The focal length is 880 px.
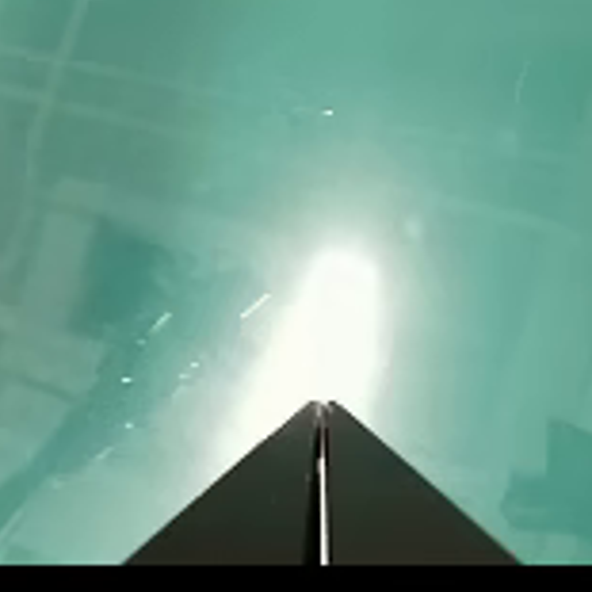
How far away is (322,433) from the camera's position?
5.95 inches

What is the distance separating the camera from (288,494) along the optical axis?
12.6 centimetres

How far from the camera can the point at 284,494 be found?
125 mm

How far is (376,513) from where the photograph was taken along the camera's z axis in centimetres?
11.8

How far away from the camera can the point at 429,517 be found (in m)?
0.117

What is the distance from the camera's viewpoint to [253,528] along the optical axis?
0.374 feet

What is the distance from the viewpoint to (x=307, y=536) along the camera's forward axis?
0.449 feet

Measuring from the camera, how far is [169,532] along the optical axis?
0.113m
